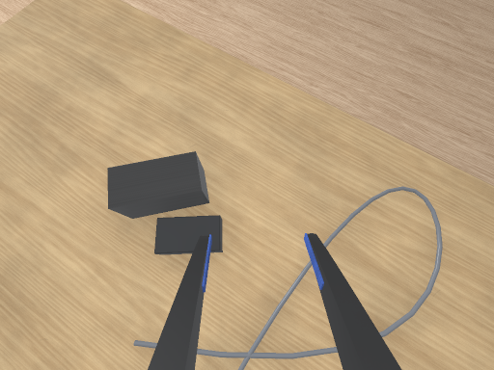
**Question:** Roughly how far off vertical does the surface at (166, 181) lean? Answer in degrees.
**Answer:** 90

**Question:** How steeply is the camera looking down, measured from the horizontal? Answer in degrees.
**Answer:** 71

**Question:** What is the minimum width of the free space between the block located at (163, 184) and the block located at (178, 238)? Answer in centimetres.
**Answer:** 0.9

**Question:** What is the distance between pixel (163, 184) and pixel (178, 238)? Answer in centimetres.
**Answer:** 4.3

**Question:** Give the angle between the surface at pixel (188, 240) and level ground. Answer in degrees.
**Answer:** 0

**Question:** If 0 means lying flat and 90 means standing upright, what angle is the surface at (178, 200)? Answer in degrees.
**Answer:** 90

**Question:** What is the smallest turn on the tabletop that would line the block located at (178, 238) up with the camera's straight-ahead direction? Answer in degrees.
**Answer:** 88

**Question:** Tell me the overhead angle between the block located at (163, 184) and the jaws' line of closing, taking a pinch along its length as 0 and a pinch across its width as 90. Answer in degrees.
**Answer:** 11

